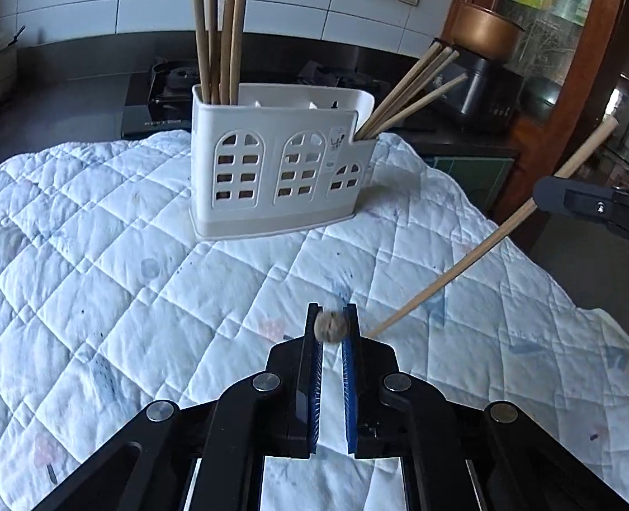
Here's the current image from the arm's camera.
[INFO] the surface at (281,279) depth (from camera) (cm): 32
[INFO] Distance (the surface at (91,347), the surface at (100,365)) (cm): 2
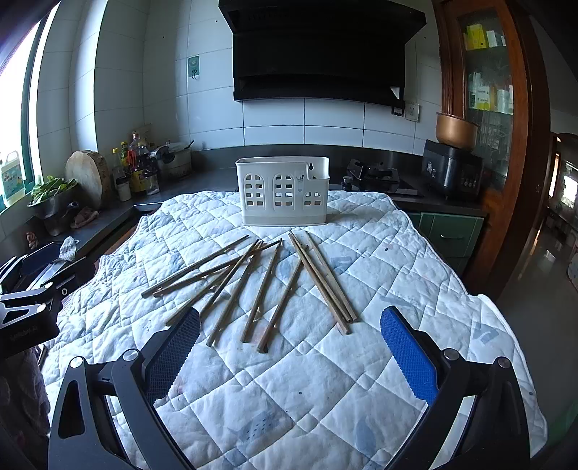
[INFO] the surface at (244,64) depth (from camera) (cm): 80
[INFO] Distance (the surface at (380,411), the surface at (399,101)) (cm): 128
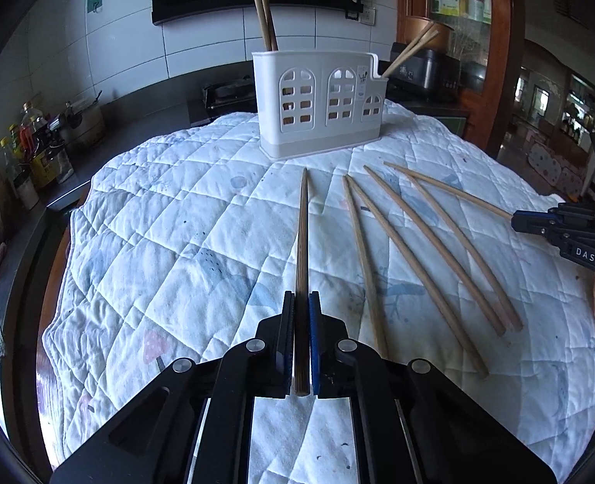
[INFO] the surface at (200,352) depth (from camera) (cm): 13
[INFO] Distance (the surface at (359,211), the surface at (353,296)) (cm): 9
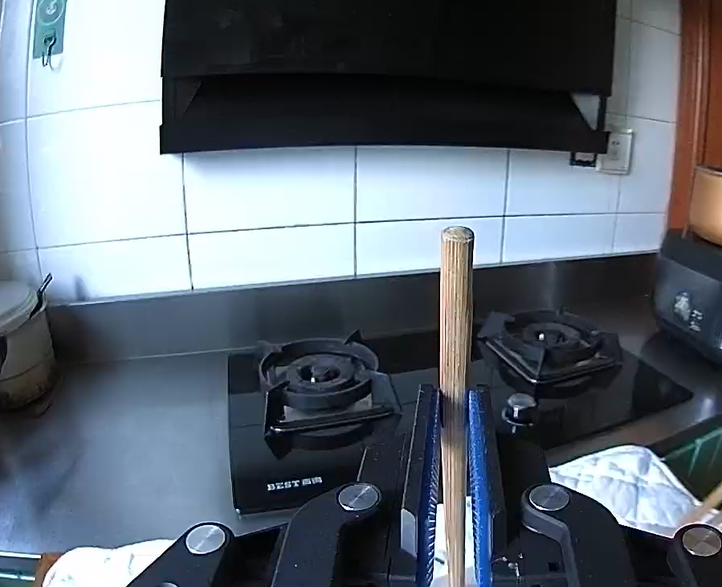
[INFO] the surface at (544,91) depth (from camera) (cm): 90
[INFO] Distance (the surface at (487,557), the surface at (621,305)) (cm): 119
